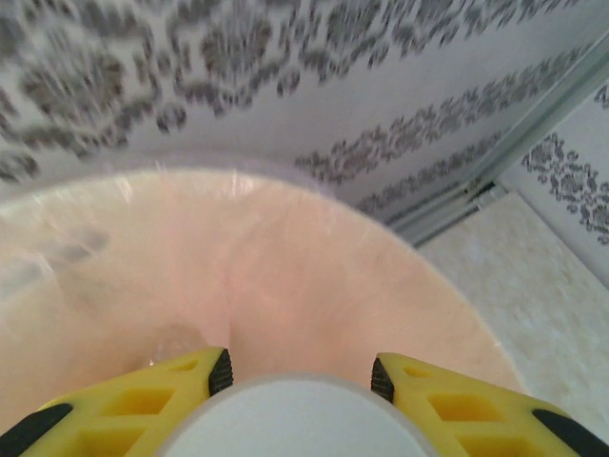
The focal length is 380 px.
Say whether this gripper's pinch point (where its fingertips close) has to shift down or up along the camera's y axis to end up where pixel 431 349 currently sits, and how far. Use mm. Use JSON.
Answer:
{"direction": "down", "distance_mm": 23}

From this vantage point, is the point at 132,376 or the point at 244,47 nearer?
the point at 132,376

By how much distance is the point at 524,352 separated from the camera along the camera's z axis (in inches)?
18.76

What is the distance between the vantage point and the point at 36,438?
0.054m

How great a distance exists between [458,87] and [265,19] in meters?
0.219

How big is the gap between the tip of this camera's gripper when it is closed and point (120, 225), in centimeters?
11.3

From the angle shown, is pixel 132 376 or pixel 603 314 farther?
pixel 603 314

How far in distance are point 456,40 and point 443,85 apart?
48mm

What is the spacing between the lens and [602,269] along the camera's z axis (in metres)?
0.551

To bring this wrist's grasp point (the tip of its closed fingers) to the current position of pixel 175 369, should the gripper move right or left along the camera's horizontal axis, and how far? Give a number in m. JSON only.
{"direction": "left", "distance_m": 0.026}

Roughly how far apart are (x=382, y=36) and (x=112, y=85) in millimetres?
135

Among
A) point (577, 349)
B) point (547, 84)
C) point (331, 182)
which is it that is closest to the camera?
point (331, 182)

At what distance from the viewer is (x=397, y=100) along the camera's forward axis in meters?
0.262

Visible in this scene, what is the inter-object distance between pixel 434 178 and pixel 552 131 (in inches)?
7.34

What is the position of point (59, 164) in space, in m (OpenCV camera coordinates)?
(-0.093, -0.026, 0.145)

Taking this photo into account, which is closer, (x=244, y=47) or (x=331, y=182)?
(x=244, y=47)

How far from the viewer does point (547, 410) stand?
6.3cm

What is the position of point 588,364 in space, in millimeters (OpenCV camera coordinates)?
(381, 174, 485)

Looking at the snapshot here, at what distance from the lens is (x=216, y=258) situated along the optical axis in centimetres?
20.9

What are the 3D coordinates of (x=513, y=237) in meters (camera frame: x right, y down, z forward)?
(0.325, 0.009, 0.562)

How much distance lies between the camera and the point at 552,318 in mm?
508

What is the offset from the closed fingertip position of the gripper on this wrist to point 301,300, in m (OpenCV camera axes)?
(0.001, 0.009, 0.145)

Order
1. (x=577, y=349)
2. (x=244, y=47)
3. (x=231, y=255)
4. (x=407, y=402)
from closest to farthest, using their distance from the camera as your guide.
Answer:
1. (x=407, y=402)
2. (x=244, y=47)
3. (x=231, y=255)
4. (x=577, y=349)

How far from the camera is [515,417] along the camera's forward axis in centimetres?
6.1

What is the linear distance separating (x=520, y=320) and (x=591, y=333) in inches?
4.14

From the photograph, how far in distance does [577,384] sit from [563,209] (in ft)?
0.819

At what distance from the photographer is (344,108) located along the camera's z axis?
0.758ft
